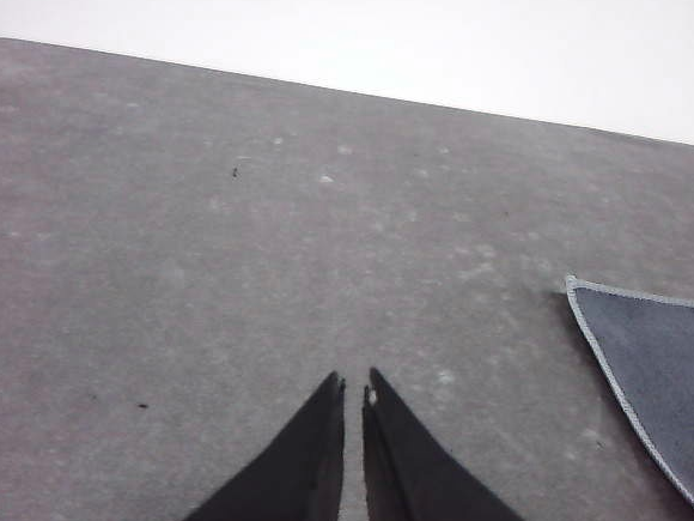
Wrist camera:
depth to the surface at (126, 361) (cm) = 27.1
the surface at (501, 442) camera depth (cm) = 26.6
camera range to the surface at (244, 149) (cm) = 50.8
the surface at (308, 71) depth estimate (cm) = 69.8
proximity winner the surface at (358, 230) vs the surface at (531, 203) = surface at (358, 230)
